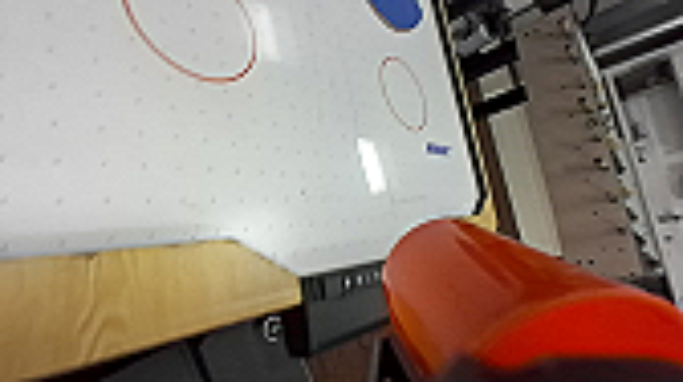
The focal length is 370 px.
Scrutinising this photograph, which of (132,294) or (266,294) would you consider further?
(266,294)

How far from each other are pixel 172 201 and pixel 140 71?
103 mm

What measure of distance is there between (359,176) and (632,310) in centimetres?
36.5

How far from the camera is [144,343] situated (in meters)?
0.225

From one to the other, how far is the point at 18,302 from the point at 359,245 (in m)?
0.290

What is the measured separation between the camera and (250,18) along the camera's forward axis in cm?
37.3

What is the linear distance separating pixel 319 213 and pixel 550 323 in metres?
0.303

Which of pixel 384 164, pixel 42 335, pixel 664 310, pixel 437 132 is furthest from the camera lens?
pixel 437 132

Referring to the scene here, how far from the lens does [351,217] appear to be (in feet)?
1.354

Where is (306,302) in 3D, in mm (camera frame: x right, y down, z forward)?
(-30, 99, 327)

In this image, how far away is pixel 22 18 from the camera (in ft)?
0.762

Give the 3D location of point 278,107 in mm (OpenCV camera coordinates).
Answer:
(-63, -85, 373)

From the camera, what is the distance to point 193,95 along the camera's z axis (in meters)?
0.307

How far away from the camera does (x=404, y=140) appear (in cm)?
54.0

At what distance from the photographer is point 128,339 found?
0.222 meters

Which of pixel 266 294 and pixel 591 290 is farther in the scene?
pixel 266 294

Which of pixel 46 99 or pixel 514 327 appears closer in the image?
pixel 514 327

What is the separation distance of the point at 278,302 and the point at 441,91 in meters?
0.522

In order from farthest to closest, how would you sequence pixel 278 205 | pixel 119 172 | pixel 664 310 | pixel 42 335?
1. pixel 278 205
2. pixel 119 172
3. pixel 42 335
4. pixel 664 310

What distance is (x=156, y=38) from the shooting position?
0.295 m

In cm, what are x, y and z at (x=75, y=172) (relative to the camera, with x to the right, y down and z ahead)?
(-16.7, -1.2, 23.2)

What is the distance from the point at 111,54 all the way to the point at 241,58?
116 millimetres

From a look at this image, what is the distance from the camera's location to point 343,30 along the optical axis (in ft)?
1.603
